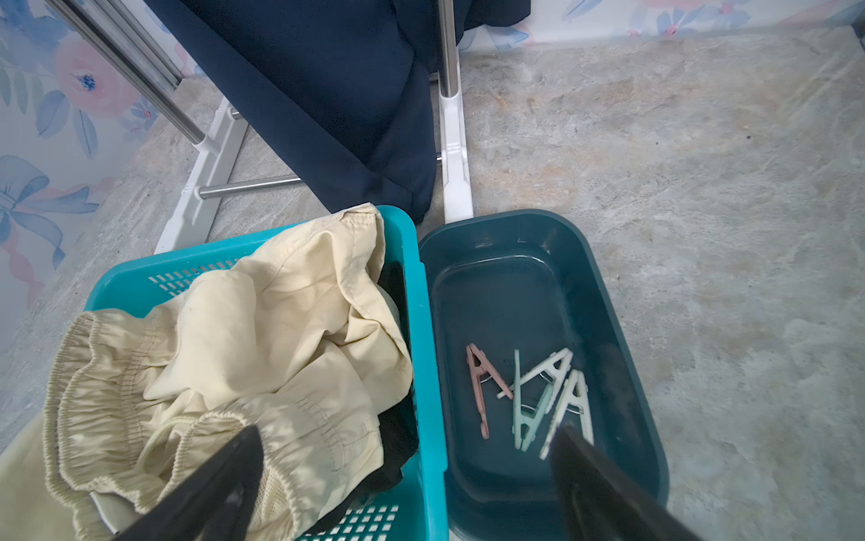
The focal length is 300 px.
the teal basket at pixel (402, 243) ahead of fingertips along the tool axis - 19.3 centimeters.
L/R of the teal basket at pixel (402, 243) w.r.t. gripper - Left.
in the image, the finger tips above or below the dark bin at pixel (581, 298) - Below.
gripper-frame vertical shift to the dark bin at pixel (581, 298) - Down 6.1 centimeters.
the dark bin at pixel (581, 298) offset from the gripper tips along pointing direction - 18.4 centimeters.
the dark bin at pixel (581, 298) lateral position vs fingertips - Right 15.7 centimeters.
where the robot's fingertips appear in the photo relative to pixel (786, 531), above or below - Above.
